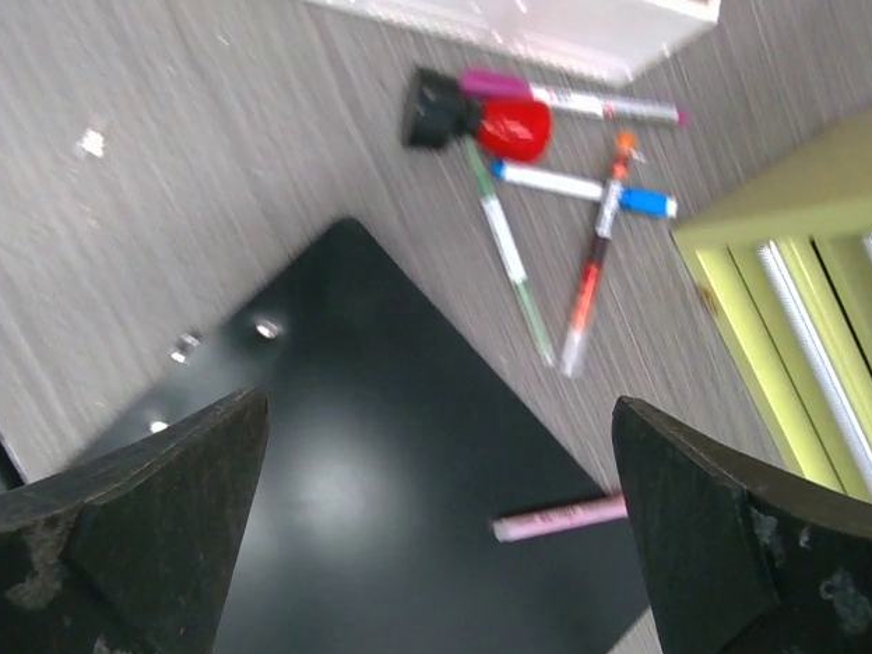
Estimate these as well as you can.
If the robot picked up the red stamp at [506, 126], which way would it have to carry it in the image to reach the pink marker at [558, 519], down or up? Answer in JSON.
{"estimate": "down"}
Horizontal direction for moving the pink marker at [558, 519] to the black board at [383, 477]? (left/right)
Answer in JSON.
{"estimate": "left"}
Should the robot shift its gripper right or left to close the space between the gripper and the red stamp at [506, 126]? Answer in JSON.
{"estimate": "right"}
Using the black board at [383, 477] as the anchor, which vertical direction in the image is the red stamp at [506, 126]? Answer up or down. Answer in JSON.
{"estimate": "up"}
